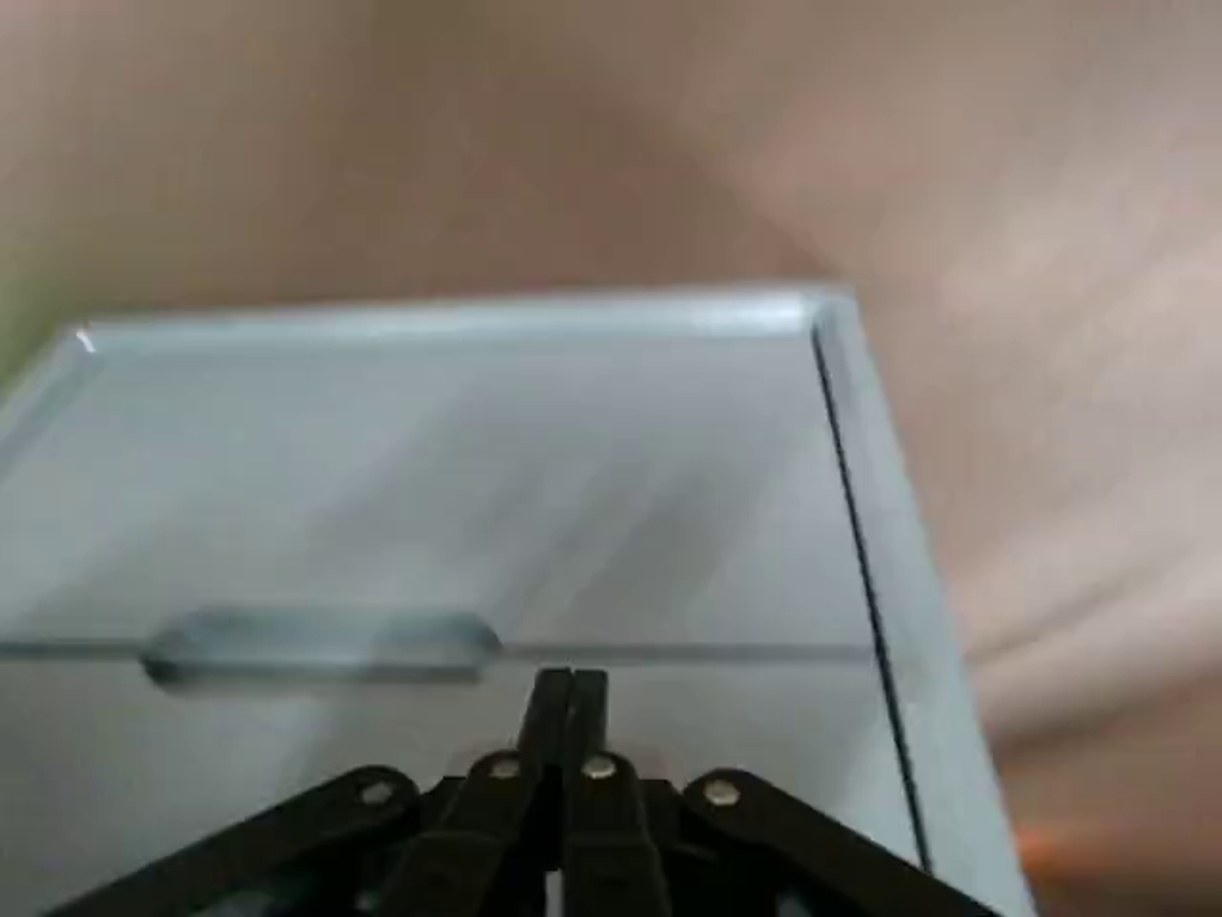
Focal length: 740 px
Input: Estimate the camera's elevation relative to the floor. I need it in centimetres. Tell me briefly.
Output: It's 26.0 centimetres up.
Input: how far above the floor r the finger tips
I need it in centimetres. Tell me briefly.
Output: The drop is 19.3 centimetres.
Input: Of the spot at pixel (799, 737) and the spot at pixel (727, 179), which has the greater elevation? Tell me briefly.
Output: It's the spot at pixel (799, 737).
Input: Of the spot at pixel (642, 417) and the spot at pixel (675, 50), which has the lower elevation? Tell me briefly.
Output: The spot at pixel (675, 50) is lower.
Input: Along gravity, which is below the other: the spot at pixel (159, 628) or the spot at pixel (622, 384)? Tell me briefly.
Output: It's the spot at pixel (622, 384).
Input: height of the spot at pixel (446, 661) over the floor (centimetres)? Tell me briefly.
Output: It's 16.2 centimetres up.
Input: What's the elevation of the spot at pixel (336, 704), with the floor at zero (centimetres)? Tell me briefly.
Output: It's 17.7 centimetres up.
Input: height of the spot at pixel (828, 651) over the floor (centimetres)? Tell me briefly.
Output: Its height is 15.6 centimetres.
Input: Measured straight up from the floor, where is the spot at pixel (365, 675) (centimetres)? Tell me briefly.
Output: Its height is 16.8 centimetres.
